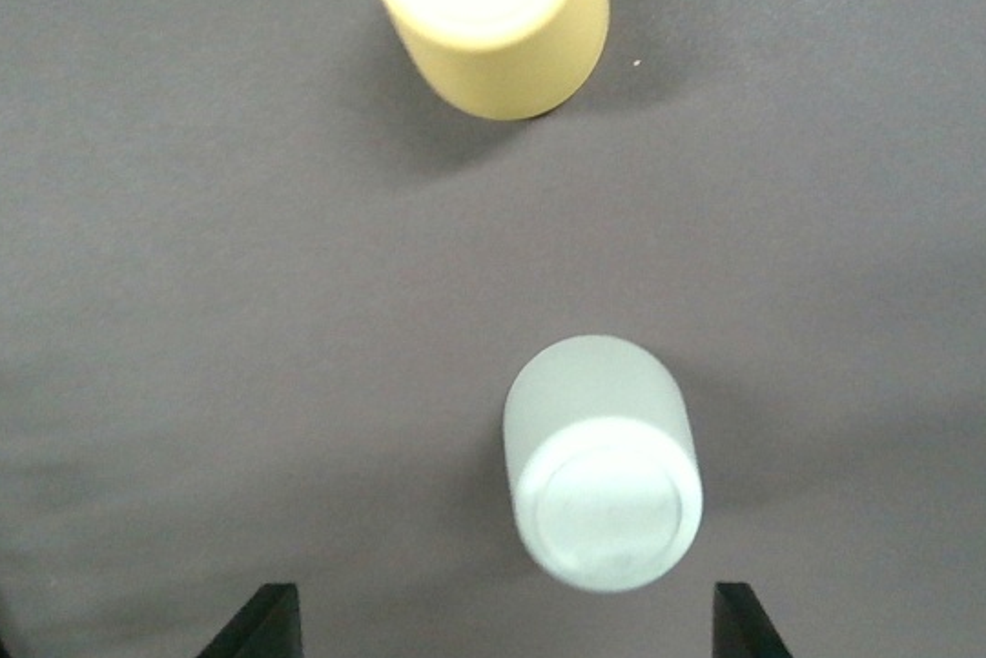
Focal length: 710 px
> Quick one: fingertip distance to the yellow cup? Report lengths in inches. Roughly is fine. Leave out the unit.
6
